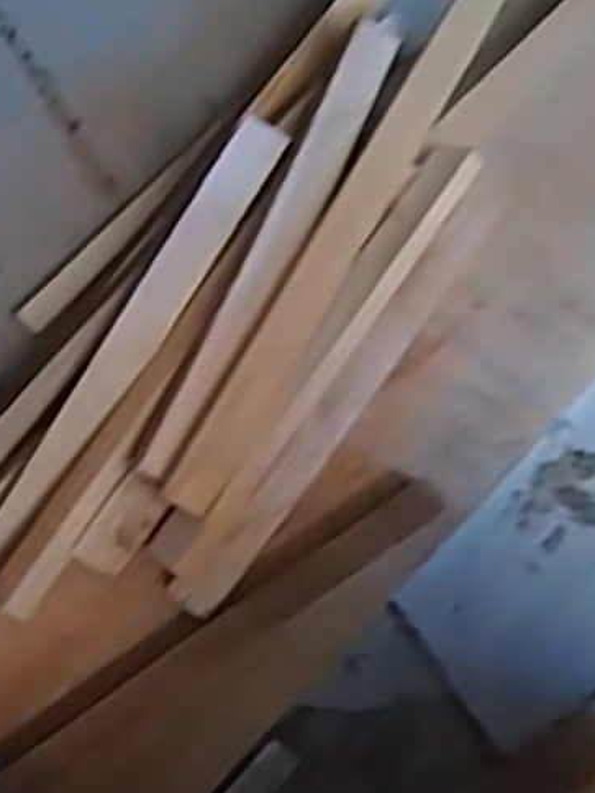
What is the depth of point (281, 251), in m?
0.53
